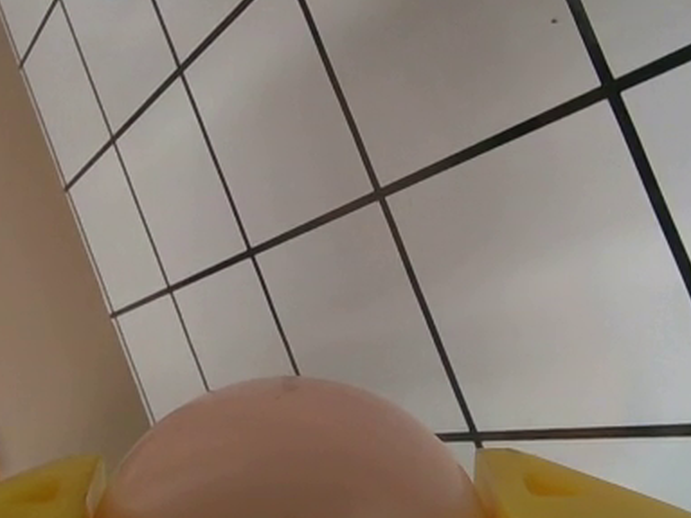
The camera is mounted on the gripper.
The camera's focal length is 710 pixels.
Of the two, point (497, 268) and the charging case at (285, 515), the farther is point (497, 268).
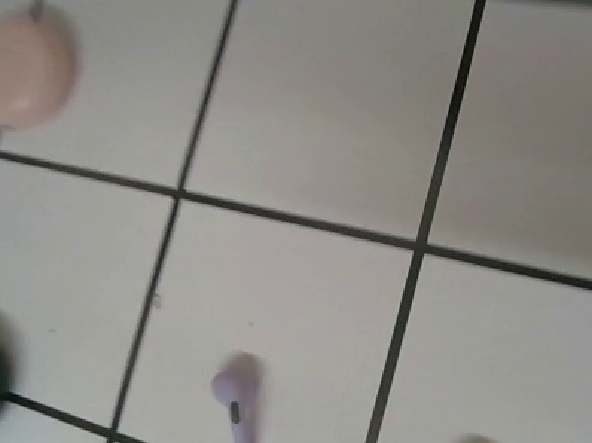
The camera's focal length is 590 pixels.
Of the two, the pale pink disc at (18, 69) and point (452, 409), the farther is the pale pink disc at (18, 69).
